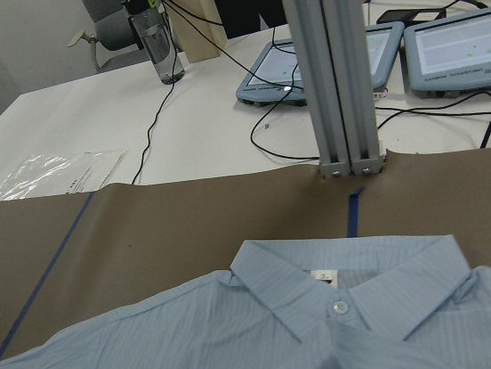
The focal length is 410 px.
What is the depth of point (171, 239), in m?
0.520
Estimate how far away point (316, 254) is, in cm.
42.4
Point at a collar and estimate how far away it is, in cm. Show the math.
Pixel: (421, 269)
Opposite edges: (249, 289), (458, 286)
Size in pixels = √((458 - 249)² + (289 - 286)²) = 209 px
Actual size ≈ 18.5 cm
Depth = focal length × actual size / size in pixels = 410 × 18.5 / 209 = 36.3 cm
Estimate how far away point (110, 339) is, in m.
0.444
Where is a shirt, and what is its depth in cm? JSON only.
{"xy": [256, 333], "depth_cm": 38.6}
